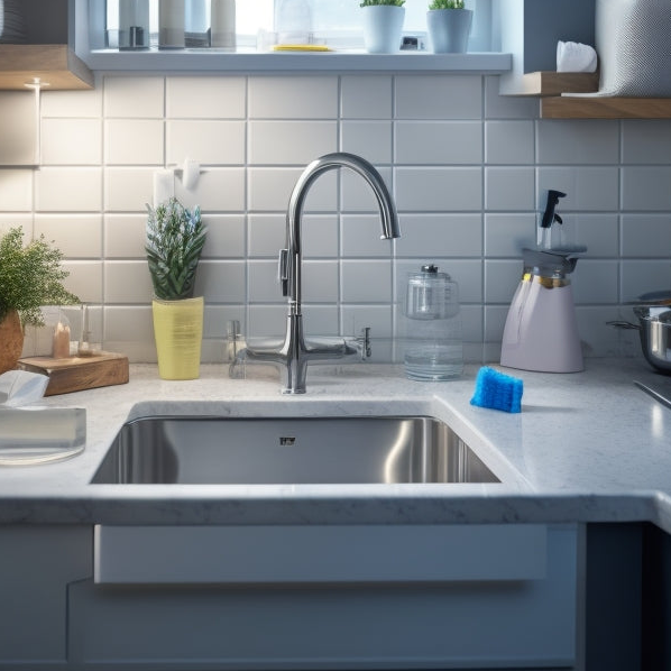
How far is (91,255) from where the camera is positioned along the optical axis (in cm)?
205

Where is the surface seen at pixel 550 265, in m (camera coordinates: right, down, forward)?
(0.40, -0.13, 1.93)

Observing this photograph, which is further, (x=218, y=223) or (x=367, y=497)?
(x=218, y=223)

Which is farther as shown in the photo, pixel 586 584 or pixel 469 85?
pixel 469 85

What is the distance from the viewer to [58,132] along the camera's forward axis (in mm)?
2017

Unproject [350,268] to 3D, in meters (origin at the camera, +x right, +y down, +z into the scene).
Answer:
(0.03, -0.13, 2.07)

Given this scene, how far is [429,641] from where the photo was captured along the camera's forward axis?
46.5 inches

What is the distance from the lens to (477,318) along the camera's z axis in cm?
209

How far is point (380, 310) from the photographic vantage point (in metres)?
2.08

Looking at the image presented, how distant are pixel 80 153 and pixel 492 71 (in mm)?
821

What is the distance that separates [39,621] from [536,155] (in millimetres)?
1340

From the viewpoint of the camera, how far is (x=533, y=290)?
1.93m

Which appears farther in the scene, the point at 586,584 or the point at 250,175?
the point at 250,175

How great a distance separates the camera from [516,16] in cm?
196

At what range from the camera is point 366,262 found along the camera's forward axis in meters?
2.07

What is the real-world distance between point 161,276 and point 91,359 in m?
0.22

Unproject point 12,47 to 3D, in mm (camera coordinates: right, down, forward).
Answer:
(-535, -477, 1708)

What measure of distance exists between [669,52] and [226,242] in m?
0.89

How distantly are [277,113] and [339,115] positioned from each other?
0.40 ft

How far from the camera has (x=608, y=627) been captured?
3.97 ft

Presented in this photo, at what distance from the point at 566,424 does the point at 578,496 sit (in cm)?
36
